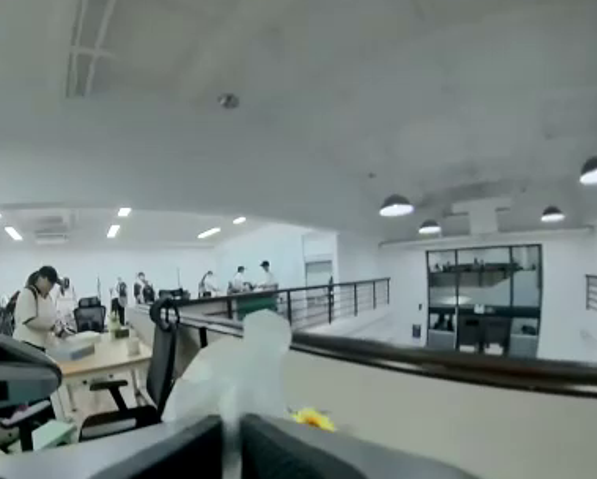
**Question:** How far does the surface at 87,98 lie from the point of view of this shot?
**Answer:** 191 cm.

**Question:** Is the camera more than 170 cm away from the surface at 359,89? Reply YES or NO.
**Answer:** YES.

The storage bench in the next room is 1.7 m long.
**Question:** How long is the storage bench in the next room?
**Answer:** 1.7 m

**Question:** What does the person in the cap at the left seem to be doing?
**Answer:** working at a table

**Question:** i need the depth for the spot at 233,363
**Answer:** 10 cm.

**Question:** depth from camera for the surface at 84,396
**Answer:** 167 cm.

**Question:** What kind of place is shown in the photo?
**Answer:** an indoor office or workspace

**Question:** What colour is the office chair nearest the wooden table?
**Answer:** black

